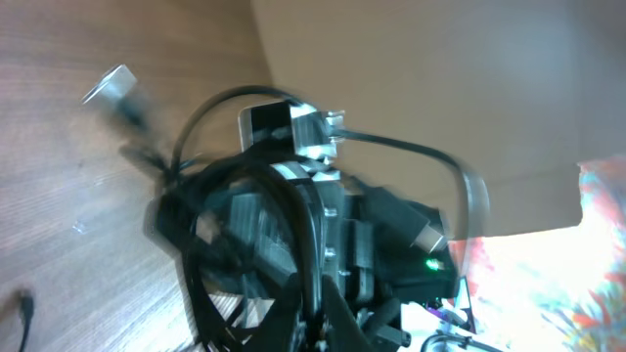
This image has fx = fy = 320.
- Of the two, the spot at [176, 126] and the spot at [38, 18], which one is farther back?
Options: the spot at [38, 18] | the spot at [176, 126]
- the spot at [176, 126]
- Who's farther from the camera here, the spot at [122, 130] or the spot at [80, 229]?
Options: the spot at [122, 130] | the spot at [80, 229]
- the spot at [122, 130]
- the depth at the spot at [29, 32]?
Options: 0.290m | 0.470m
- 0.290m
- Can you estimate how far the spot at [122, 130] is from the spot at [38, 18]?
Options: 0.052m | 0.080m | 0.124m
- 0.124m
- From the camera, how far is the spot at [310, 309]?
Options: 0.185m | 0.117m | 0.074m
- 0.074m
